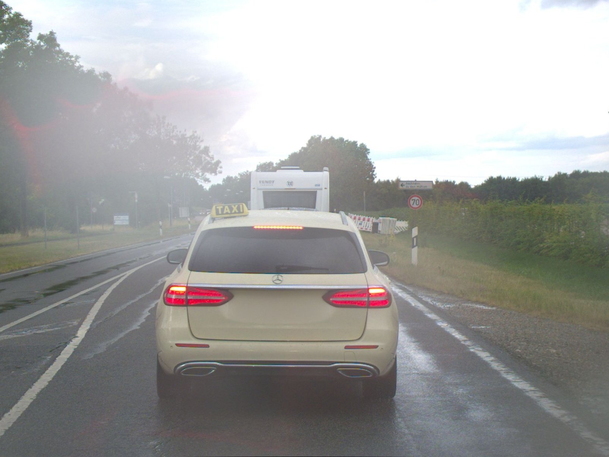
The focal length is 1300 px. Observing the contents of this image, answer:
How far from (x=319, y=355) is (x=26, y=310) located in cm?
1170

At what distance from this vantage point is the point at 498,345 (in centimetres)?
1447

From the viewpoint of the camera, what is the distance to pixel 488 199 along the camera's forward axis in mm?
54417

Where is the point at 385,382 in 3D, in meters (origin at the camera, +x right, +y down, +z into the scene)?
(0.56, 1.05, 8.99)

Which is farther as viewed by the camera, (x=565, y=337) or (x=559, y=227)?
(x=559, y=227)

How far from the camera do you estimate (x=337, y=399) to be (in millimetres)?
9026

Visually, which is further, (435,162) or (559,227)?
(435,162)

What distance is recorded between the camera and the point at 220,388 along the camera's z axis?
896cm

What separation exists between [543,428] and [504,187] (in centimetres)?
4409

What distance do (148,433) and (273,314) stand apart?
1.18m

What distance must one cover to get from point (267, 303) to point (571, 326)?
886 centimetres

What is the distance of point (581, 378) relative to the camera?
12139mm

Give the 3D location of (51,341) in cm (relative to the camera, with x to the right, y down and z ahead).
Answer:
(-282, 125, 1450)

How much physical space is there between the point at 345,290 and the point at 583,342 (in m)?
6.97

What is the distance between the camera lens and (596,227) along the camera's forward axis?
34.3 metres

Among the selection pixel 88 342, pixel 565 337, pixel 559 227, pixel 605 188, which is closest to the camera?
pixel 88 342

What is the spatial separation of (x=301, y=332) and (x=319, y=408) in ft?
1.83

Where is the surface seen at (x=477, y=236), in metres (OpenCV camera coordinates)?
(7.24, 0.35, 54.53)

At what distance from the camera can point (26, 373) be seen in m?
11.8

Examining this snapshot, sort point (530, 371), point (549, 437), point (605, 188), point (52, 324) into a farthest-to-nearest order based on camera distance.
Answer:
point (605, 188) > point (52, 324) > point (530, 371) > point (549, 437)

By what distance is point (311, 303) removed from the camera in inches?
354

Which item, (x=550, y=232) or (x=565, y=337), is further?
(x=550, y=232)

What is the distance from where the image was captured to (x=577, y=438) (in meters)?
8.52
